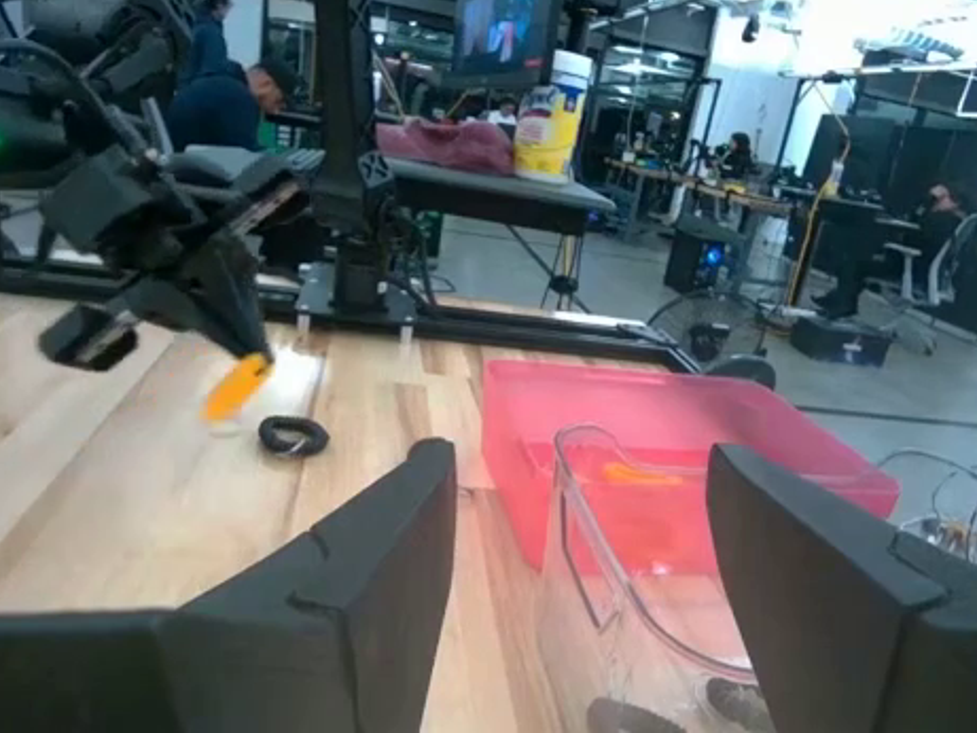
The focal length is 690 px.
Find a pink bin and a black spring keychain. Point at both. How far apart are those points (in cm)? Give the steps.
Pink bin: at (668, 414), depth ≈ 59.0 cm
Black spring keychain: at (291, 435), depth ≈ 49.7 cm
Gap across the image ≈ 29.3 cm
Depth gap = 59.0 − 49.7 = 9.3 cm
Distance = √(gap across the image² + depth gap²) = √(29.3² + 9.3²) = 30.7 cm
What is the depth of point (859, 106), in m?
4.98
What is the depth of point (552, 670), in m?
0.34
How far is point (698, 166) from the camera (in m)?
4.90
